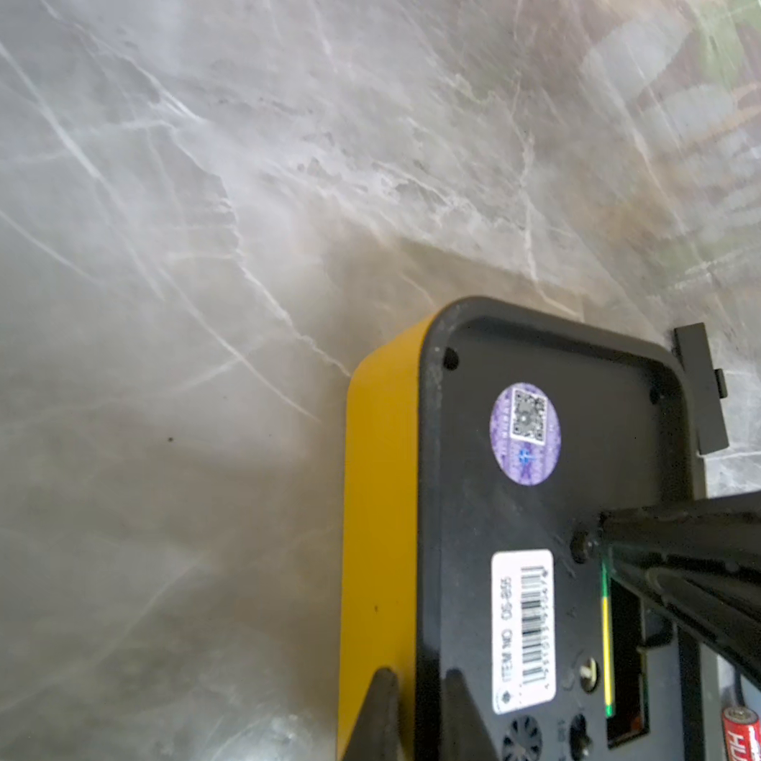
The gripper is lined up with the red battery at (746, 759) once it moves 14 centimeters to the right and 12 centimeters down.
In the wrist camera image, the vertical offset of the white label at (521, 570) from the gripper's pointing line is 1 centimeter up.
Projected onto the approach axis, the distance from the fingertips to the white label at (521, 570) comes to 2 centimeters.
